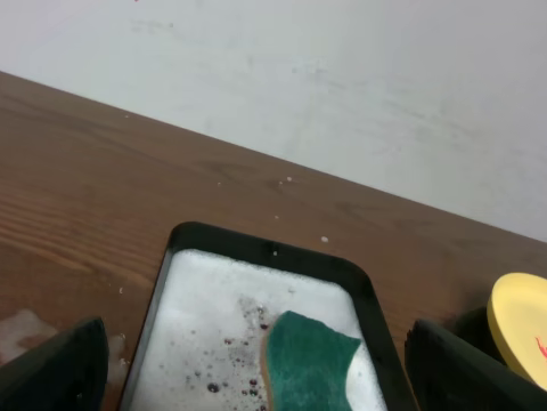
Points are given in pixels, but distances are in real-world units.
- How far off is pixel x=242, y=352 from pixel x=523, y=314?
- roughly 0.317 meters
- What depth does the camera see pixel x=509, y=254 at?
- roughly 0.595 meters
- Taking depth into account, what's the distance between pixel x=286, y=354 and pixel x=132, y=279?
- roughly 0.140 meters
